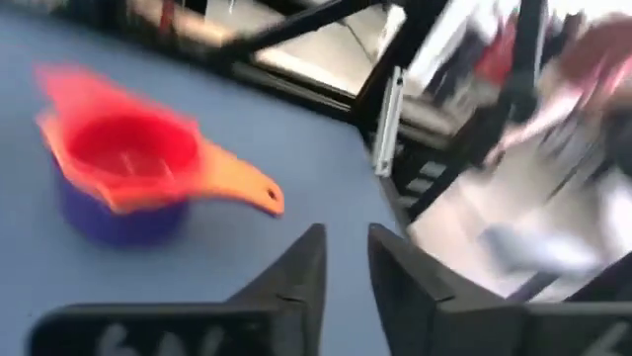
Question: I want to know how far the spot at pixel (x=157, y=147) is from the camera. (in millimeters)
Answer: That's 223 millimeters.

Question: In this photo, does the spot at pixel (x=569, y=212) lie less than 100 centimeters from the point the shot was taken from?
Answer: no

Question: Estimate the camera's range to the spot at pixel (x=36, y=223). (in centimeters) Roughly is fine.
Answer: Around 19 centimeters.

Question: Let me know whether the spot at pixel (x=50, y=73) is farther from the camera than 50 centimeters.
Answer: no

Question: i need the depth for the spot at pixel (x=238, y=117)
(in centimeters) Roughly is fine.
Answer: That's 38 centimeters.

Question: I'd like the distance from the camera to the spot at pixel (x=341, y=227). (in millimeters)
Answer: 314 millimeters from the camera.

